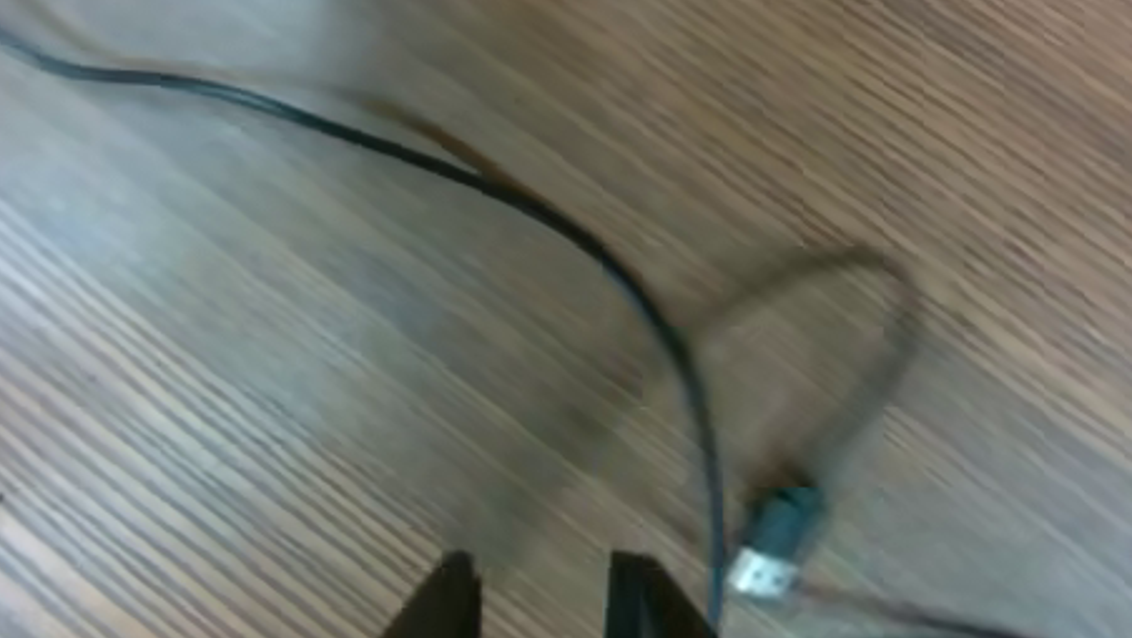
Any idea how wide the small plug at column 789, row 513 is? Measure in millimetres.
16 millimetres.

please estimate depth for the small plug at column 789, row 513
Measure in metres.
0.205 metres.

